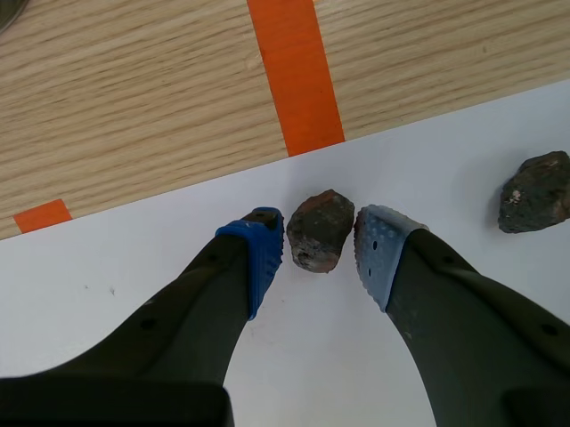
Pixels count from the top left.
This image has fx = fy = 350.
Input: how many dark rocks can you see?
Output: two rocks
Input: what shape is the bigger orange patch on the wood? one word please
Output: rectangular
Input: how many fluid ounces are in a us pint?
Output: there are 16 us fluid ounces in a us pint.
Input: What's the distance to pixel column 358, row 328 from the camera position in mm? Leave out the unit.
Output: 142
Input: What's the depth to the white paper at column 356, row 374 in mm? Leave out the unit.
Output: 148
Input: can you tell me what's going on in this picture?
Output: a gripper with blue-tipped fingers is closing around a dark rock on a white sheet, with another rock to the right and a wood-grain surface with orange strips behind.
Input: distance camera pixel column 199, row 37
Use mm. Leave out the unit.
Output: 115
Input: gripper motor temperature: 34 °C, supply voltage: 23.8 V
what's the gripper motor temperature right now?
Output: the gripper motor is at 34 °C.
